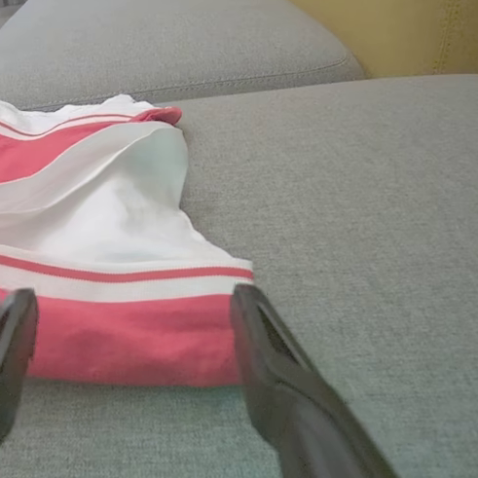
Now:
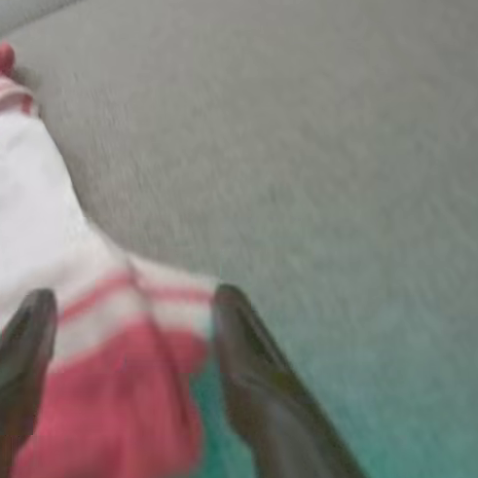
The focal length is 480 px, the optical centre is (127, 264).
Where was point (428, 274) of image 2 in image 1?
[457, 416]
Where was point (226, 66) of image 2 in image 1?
[311, 202]
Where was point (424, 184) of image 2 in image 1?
[463, 346]
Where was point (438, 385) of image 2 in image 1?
out of view
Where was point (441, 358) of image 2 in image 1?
out of view
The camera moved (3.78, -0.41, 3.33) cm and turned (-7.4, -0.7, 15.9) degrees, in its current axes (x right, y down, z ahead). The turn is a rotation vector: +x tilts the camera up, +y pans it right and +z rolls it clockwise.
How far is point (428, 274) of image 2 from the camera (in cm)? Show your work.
Same point in image 1: (457, 416)
Lens distortion: too large to triangulate
Estimated depth ~ 11.6 cm
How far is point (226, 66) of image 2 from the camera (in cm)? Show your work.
Same point in image 1: (311, 202)
Lens distortion: small
Without the rotation = (311, 202) rotated by (7.4, 0.7, -15.9) degrees = (290, 87)
Parallax in x = 290 - 226 = 64 px
Pixels from centre = 290 - 127 = 163 px
Depth = (focal length * move right - pixels from centre * move ahead) / parallax = (480 * 3.78 - 163 * 3.33) / 64 = (1814.4 - 542.79) / 64 = 1271.61 / 64 = 19.9 cm
